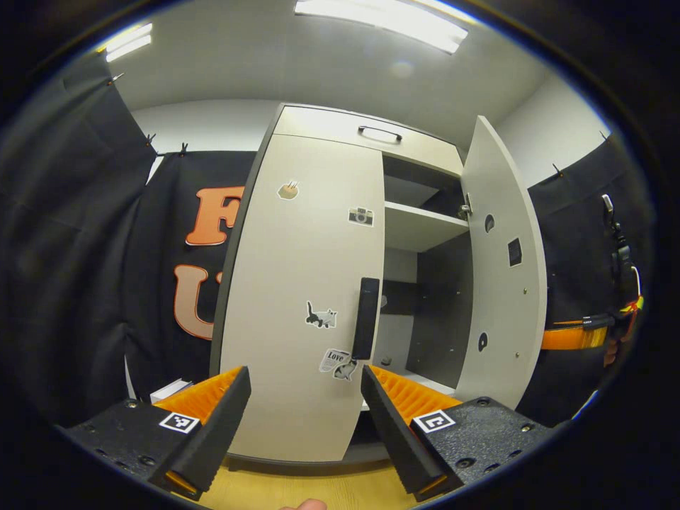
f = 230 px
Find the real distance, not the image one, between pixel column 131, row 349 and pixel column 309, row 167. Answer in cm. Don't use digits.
One hundred four centimetres

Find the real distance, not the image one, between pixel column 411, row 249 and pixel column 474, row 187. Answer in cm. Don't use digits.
Thirty-three centimetres

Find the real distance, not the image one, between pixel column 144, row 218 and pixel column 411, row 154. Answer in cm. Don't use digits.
One hundred two centimetres

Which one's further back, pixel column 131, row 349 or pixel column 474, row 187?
Pixel column 131, row 349

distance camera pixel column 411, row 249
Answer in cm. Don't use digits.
Seventy-three centimetres

